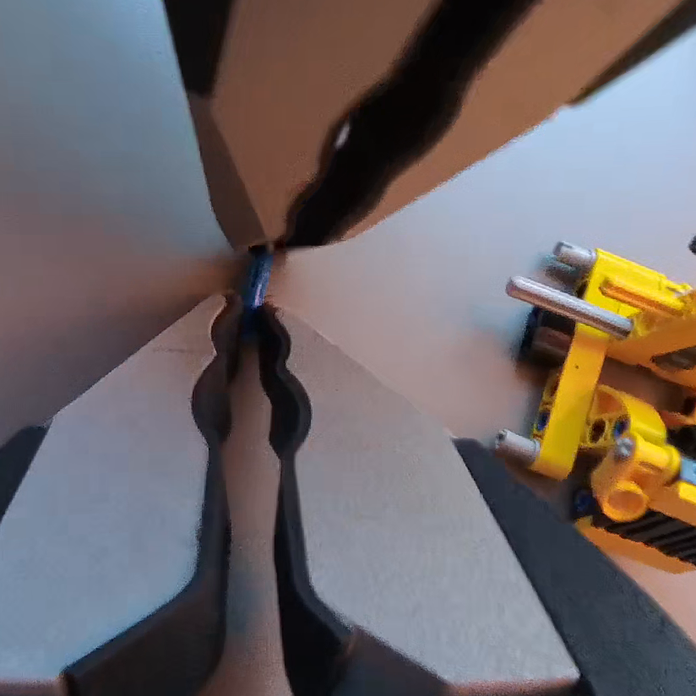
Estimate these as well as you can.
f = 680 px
From where this photo was taken, how far away is pixel column 560, row 483? Answer in millimeters.
164 mm.
How far does pixel column 518, row 323 sit from pixel column 584, row 407? Answer in millimeters.
25 mm.
What is the depth value of pixel column 606, row 491? Answer in millimeters.
130 mm.
In this picture, how far from the camera is pixel column 205, row 514? Answer in millimeters.
80 mm.
